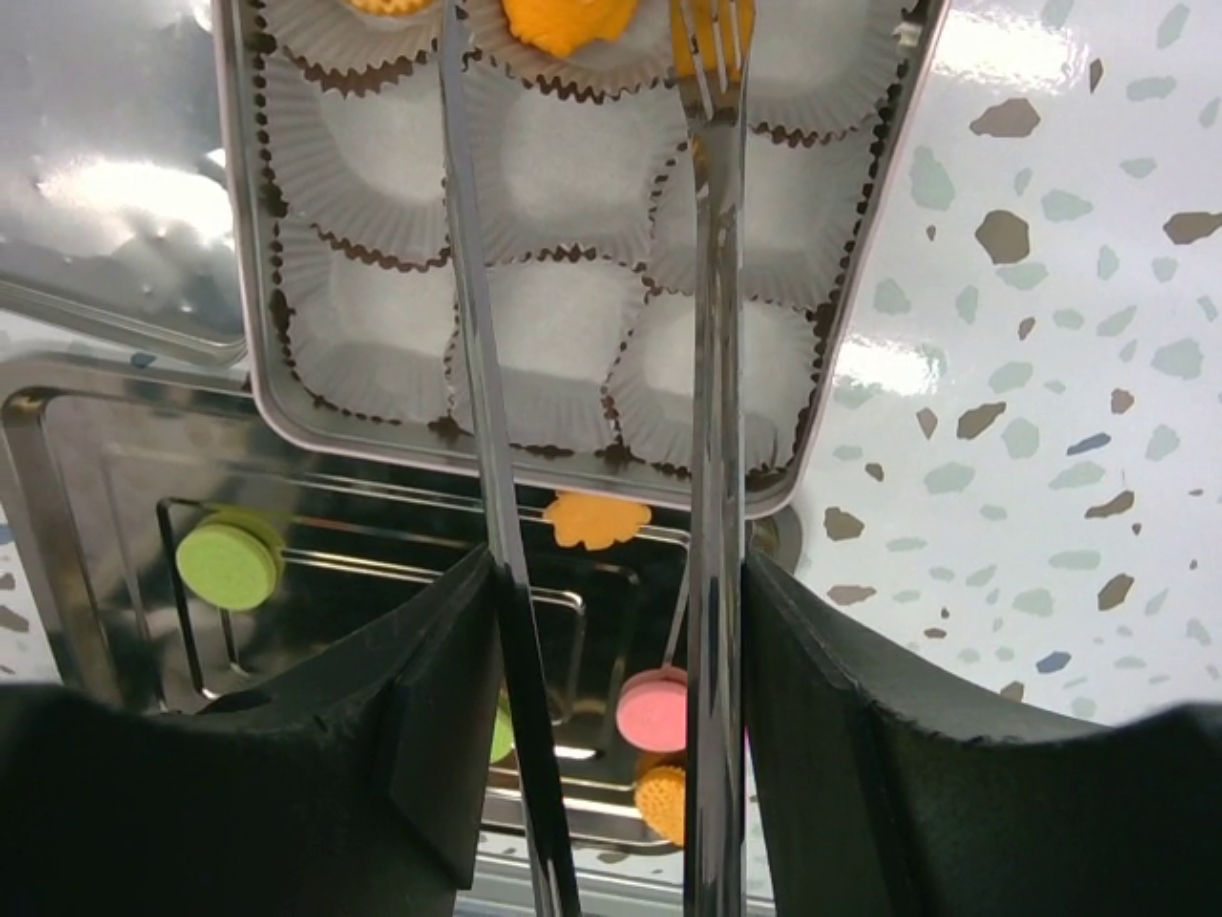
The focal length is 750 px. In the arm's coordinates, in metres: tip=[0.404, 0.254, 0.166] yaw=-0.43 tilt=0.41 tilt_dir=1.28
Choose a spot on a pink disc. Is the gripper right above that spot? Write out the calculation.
Pink disc: at (652, 715)
Going straight down, the gripper lands at: (644, 361)
Gap right in the picture ≈ 0.006 m
Gap up in the picture ≈ -0.194 m
Picture right, in the arm's axes = (cos(yaw), sin(yaw)) = (cos(-0.43), sin(-0.43)) = (0.909, -0.417)
Picture up, in the arm's axes = (-sin(yaw), cos(yaw)) = (0.417, 0.909)
Move = gap right · picture right + gap up · picture up = 0.006 · (0.909, -0.417) + (-0.194) · (0.417, 0.909) = (-0.075, -0.179) m
New position = tip + move = (0.404, 0.254) + (-0.075, -0.179) = (0.329, 0.075) m
Distance to move = √((-0.075)² + (-0.179)²) = 0.194 m
Lined up (within 0.02 m)? 0.194 ≥ 0.02, so no
